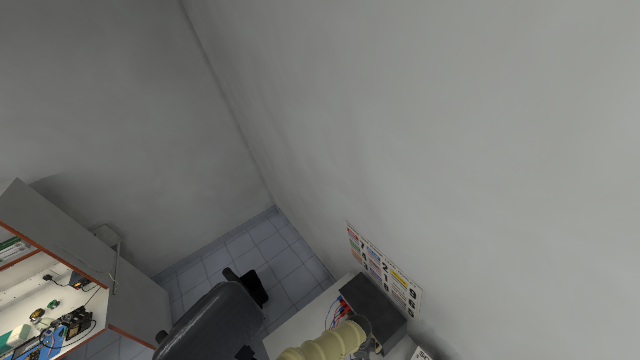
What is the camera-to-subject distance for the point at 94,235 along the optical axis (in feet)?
6.510

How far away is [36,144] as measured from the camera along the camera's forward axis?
160.2 centimetres

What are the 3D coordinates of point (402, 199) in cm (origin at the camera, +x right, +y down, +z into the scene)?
(21.5, 5.1, 61.6)

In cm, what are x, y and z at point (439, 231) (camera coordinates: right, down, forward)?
(28.0, 12.1, 55.4)

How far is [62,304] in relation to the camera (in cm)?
164.4

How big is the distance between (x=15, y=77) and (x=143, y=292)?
172.2 centimetres

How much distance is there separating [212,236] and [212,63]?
70.85 inches

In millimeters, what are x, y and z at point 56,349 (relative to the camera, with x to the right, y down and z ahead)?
(-1558, 1002, 1398)

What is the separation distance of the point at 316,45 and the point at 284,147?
2.512 feet

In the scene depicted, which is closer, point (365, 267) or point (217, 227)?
point (365, 267)

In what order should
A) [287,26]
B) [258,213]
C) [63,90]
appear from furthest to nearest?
[258,213] > [63,90] > [287,26]

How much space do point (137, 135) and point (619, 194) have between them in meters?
2.441

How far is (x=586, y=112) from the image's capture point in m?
0.252

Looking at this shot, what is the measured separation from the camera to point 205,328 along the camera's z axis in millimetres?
1083

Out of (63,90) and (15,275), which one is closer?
(63,90)

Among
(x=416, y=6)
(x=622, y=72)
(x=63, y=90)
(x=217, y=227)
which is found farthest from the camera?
(x=217, y=227)

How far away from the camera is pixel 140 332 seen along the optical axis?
1.720m

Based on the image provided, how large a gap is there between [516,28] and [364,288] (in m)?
1.106

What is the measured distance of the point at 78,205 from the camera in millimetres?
1879

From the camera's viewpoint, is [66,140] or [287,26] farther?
[66,140]

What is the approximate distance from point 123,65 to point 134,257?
1.741 meters

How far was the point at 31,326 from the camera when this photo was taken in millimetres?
1560

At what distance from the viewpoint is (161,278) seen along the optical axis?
255.6 cm
